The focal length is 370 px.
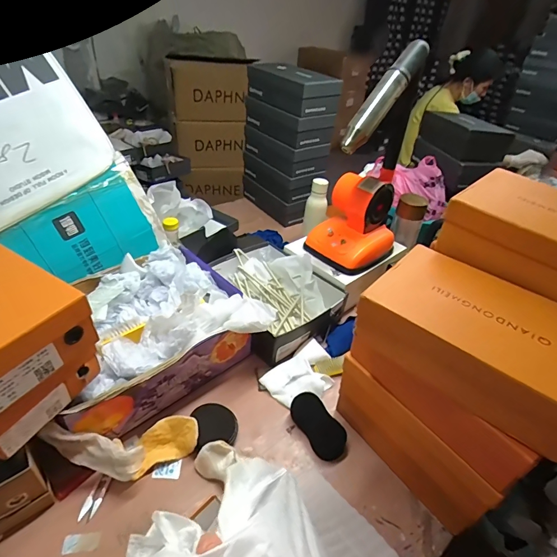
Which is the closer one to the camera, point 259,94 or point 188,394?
point 188,394

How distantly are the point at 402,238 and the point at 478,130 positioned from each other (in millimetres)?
500

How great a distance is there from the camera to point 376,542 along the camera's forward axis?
20.71 inches

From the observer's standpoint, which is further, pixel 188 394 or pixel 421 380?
pixel 188 394

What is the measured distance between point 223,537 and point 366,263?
83.2 centimetres

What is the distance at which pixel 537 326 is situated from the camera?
53.0 cm

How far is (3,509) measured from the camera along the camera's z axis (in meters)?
0.541

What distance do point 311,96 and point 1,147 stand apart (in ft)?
2.557

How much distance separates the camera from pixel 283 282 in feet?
3.321

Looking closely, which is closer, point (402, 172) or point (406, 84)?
point (406, 84)

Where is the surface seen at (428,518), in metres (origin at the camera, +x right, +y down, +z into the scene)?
(0.250, 0.398, 0.621)

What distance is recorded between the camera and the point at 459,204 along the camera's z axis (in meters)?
0.555

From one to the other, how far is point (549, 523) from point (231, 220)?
123.3 cm

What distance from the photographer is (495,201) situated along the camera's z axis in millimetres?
612

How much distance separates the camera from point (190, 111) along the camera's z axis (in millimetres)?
2377

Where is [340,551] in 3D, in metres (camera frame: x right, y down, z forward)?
(0.085, 0.370, 0.506)

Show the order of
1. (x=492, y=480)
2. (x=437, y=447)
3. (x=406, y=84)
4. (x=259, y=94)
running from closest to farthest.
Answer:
(x=492, y=480), (x=437, y=447), (x=406, y=84), (x=259, y=94)

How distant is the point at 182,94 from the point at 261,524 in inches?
98.87

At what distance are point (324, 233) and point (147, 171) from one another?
1398 millimetres

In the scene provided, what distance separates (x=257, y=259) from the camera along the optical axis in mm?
1078

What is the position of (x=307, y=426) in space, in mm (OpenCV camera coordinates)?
(56, 288, 725)

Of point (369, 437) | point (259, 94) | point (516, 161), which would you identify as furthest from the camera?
point (516, 161)

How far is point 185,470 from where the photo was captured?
65.3 cm
